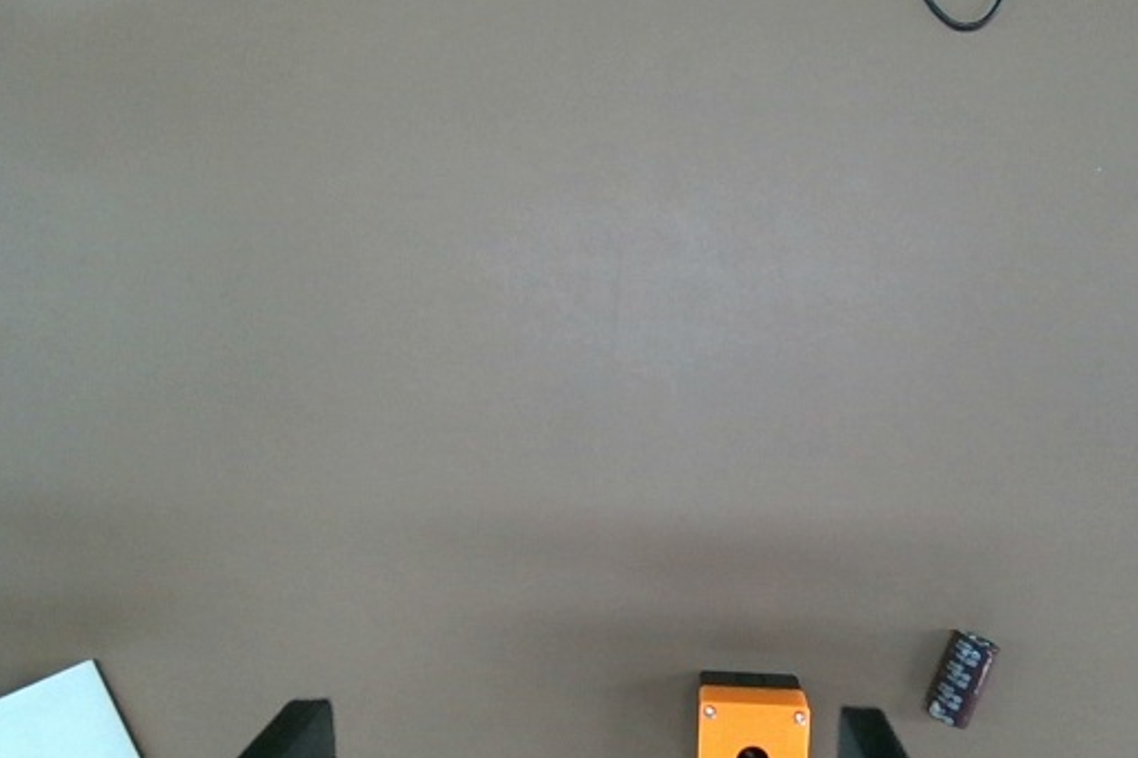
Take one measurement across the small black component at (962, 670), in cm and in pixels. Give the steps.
Actual span ≈ 6.4 cm
Endpoints: (943, 721), (977, 634)
Span in pixels = √((977 − 943)² + (721 − 634)²) = 93 px
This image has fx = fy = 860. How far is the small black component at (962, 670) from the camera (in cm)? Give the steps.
Depth = focal length × actual span ÷ span in pixels = 860 × 6.4 ÷ 93 = 59.2 cm
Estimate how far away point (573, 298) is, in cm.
61.5
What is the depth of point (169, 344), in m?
0.633
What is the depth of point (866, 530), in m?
0.612
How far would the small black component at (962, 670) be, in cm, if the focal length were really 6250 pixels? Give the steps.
Depth = focal length × actual span ÷ span in pixels = 6250 × 6.4 ÷ 93 = 430.1 cm
